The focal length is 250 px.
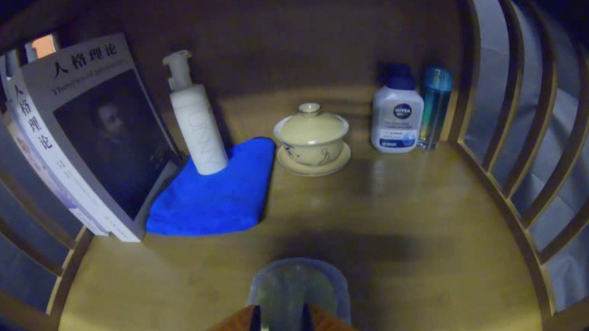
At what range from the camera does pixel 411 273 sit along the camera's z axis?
16.4 cm

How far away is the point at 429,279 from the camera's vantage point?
0.509 ft

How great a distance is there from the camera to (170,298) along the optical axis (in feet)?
0.536

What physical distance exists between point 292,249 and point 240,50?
0.254 m

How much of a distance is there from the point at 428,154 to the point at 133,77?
1.332ft

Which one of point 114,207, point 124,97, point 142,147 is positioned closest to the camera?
point 114,207

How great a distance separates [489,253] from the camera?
6.35 inches

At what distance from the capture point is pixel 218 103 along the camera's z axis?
29.8cm

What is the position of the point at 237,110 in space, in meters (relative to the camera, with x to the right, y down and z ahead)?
(-0.073, -0.084, 0.307)

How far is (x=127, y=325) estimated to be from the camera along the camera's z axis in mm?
135

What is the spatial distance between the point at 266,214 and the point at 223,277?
8.5 centimetres

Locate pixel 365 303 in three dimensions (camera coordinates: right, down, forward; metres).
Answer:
(0.055, 0.115, 0.148)

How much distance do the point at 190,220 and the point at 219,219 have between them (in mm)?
32

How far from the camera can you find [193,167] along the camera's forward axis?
1.009 feet

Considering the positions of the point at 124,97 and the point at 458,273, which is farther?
the point at 124,97

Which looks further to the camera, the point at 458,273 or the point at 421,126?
the point at 421,126

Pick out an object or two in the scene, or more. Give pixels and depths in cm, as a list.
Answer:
- blue-green bottle [436,106]: 26.8 cm
- desk [417,237]: 19.4 cm
- white pump bottle [195,117]: 26.4 cm
- blue cloth [215,192]: 25.2 cm
- lidded tea bowl [313,137]: 24.6 cm

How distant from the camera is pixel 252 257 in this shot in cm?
19.7
